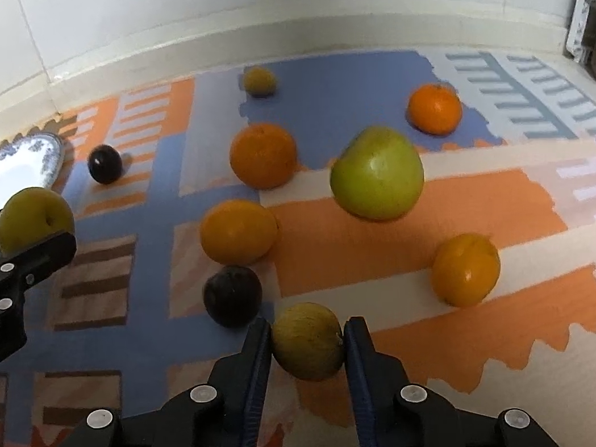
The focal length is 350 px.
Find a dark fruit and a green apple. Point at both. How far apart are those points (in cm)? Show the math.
Dark fruit: pixel (233, 295), depth: about 14.2 cm
Green apple: pixel (379, 174), depth: about 16.2 cm
Difference in the image plane: about 8.4 cm
Depth difference = 16.2 - 14.2 = 2.0 cm
Total distance = sqrt(difference in the image plane^2 + depth difference^2) = sqrt(8.4^2 + 2.0^2) = 8.6 cm
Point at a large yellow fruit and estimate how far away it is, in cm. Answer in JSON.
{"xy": [306, 330], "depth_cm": 10.8}
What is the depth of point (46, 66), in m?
0.298
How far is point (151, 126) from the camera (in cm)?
27.9
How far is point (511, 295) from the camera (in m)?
0.155
